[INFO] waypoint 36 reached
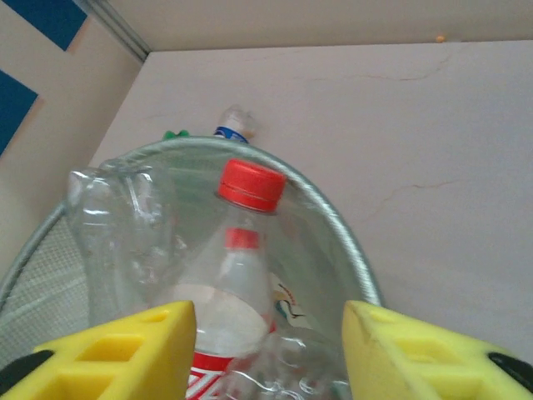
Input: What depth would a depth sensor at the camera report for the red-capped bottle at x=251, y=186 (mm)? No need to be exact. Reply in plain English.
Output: Relative to the camera, the red-capped bottle at x=251, y=186 sits at a depth of 144 mm.
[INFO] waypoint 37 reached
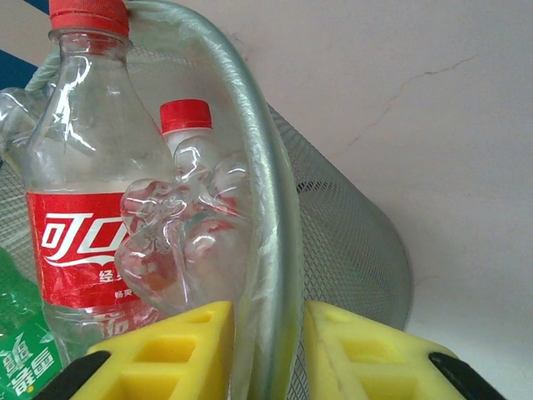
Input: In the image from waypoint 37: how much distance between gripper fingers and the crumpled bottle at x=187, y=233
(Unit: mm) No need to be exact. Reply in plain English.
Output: From the end effector fingertips to the crumpled bottle at x=187, y=233 it is 64 mm.
